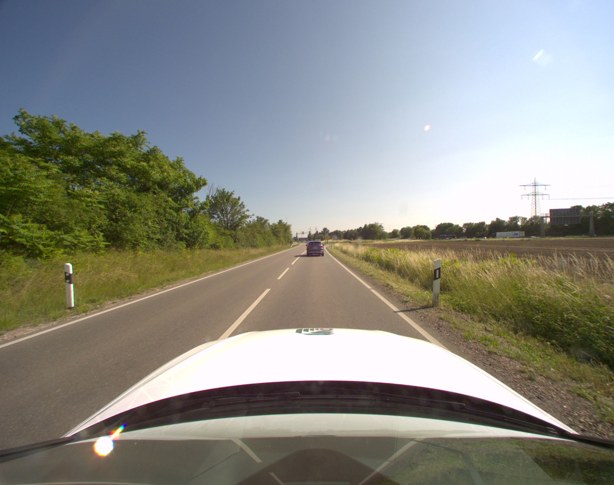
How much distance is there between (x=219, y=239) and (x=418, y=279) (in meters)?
18.6

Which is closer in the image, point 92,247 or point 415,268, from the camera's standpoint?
point 415,268

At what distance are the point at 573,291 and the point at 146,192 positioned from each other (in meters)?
20.4

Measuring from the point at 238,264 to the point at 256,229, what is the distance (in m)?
23.6

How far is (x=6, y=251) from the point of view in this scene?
25.5ft

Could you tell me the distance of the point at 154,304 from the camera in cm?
572

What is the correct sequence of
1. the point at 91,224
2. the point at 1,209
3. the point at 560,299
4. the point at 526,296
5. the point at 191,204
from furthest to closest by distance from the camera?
the point at 191,204, the point at 91,224, the point at 1,209, the point at 526,296, the point at 560,299

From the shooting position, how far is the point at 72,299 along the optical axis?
5.53 m

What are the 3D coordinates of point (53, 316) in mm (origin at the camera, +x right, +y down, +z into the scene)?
(-5601, 1602, 4984)

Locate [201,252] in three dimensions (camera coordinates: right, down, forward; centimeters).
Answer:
(-877, 92, 1838)

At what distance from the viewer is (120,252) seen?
11.8 metres

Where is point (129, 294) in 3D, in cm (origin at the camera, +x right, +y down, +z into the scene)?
(-561, 161, 708)

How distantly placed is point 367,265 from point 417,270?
5.60m

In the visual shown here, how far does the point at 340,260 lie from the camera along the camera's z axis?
1845 centimetres

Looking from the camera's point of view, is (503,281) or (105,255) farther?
(105,255)

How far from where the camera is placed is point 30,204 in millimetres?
8665

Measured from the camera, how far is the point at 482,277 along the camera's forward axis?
615 cm

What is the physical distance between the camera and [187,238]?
17.3 meters

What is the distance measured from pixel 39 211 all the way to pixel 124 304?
6.55 metres

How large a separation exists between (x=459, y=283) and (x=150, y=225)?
48.5 ft

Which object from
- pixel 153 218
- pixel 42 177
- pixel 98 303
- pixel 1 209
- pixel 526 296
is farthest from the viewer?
pixel 153 218

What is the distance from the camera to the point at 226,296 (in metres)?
6.49
